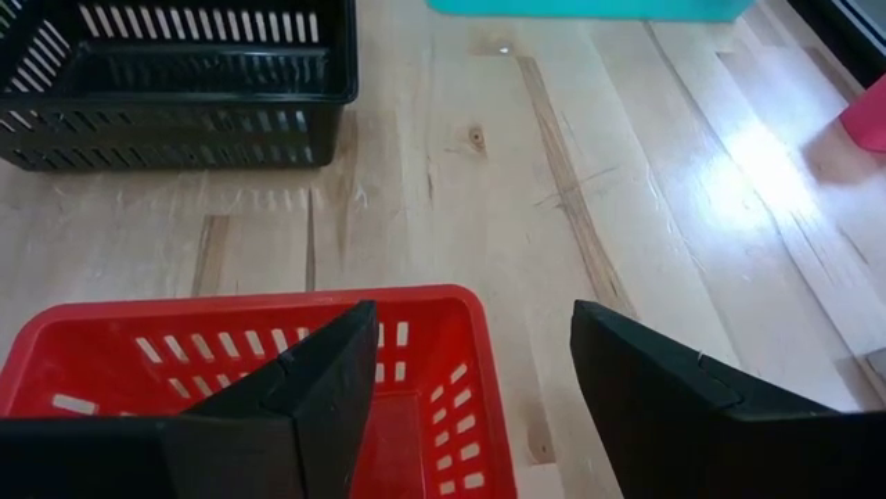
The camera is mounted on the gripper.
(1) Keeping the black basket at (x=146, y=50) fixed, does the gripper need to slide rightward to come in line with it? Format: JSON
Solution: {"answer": false}
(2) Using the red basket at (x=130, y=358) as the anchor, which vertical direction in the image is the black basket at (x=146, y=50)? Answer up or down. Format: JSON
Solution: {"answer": "up"}
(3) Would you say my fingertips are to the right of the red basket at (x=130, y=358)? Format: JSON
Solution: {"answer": true}
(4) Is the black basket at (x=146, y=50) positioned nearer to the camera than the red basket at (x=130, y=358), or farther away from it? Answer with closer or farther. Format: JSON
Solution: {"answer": "farther"}
